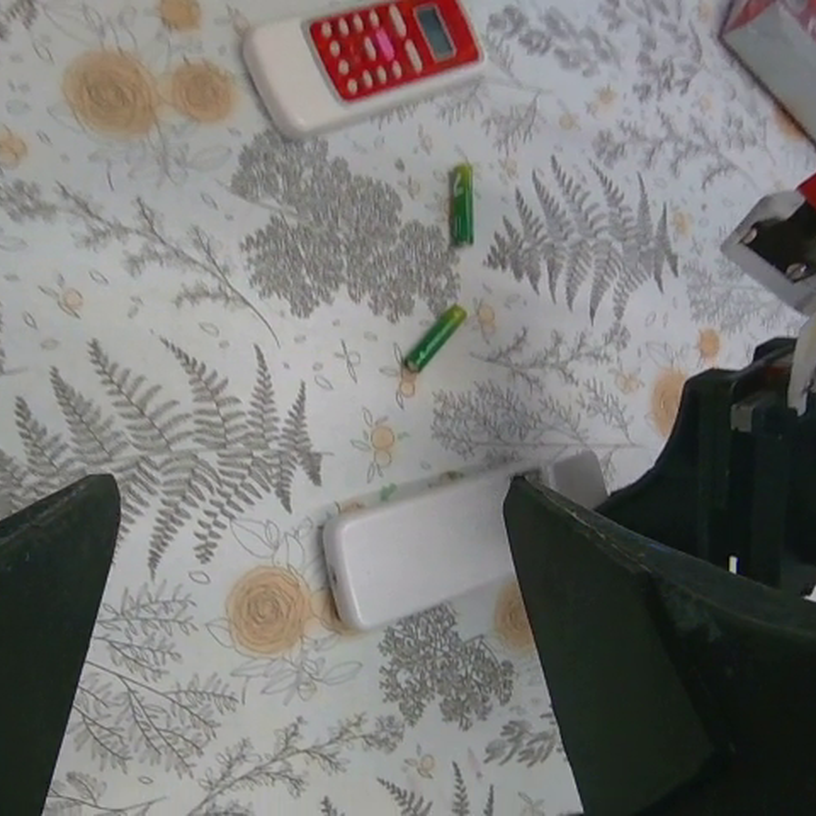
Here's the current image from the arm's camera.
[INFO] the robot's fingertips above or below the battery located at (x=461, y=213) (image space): below
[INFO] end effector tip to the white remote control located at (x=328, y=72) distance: 9.6 in
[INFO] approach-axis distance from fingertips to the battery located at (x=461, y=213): 8.9 in
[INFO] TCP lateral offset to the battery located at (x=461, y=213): right by 3.0 in
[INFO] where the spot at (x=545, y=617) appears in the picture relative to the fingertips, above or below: below
